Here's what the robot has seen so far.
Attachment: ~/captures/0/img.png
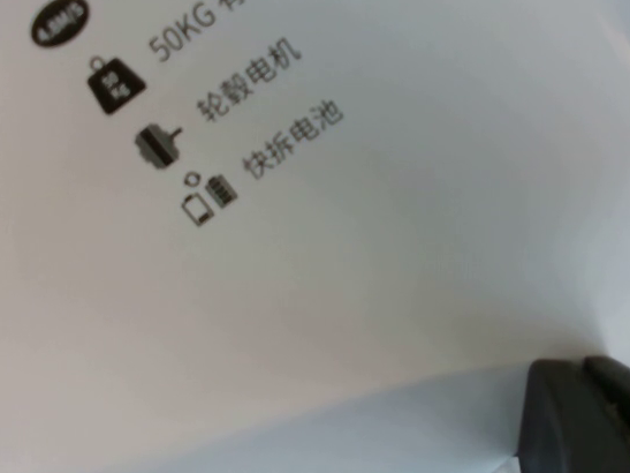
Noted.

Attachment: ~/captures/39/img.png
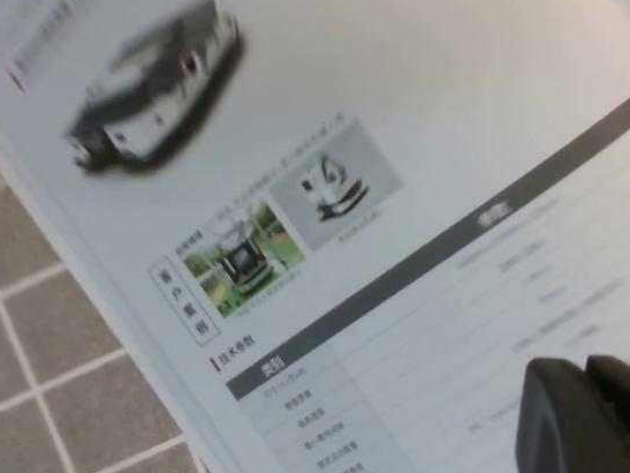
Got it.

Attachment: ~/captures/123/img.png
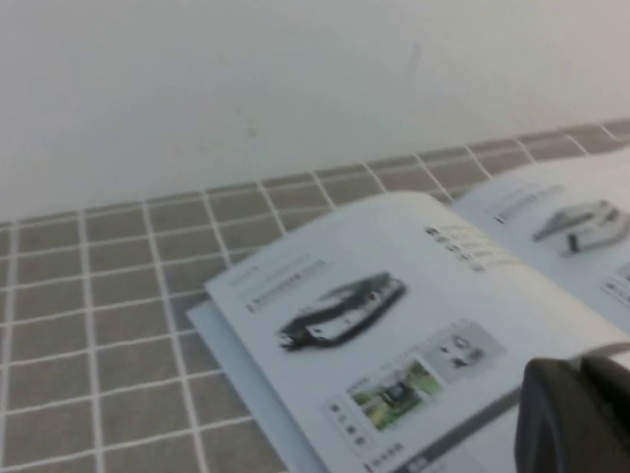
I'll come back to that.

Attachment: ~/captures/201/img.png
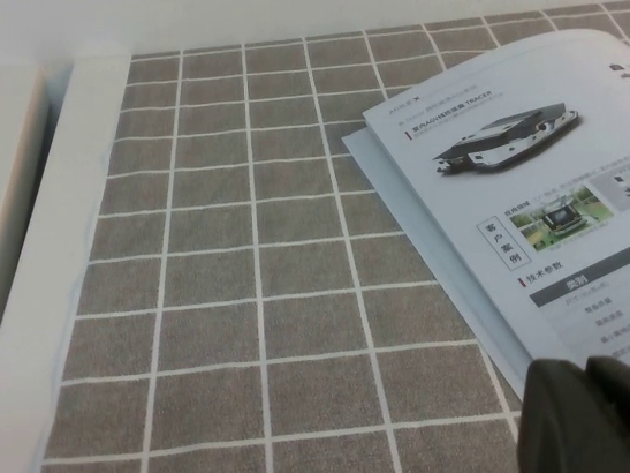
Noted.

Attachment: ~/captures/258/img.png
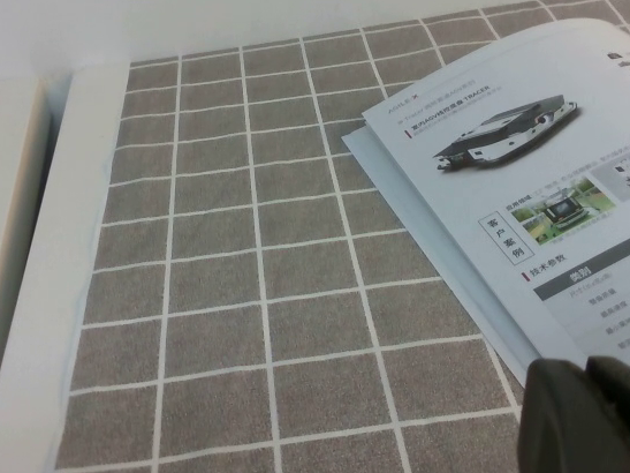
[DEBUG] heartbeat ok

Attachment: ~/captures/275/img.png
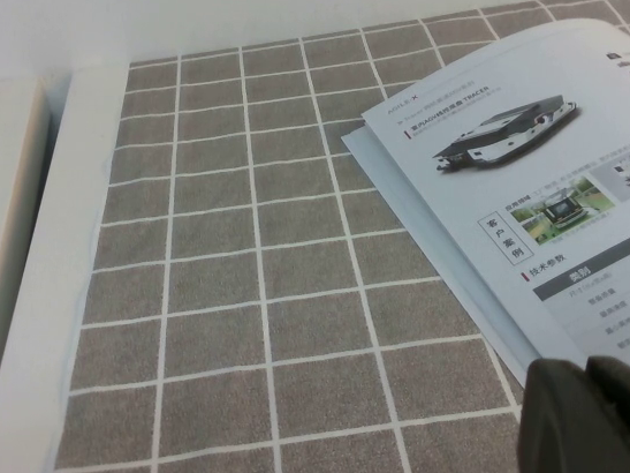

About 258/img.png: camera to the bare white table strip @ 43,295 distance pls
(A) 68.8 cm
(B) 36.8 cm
B
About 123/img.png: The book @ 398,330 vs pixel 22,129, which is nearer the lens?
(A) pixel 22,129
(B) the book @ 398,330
B
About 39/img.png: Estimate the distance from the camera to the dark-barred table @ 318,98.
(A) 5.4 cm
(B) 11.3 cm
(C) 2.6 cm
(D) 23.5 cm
D
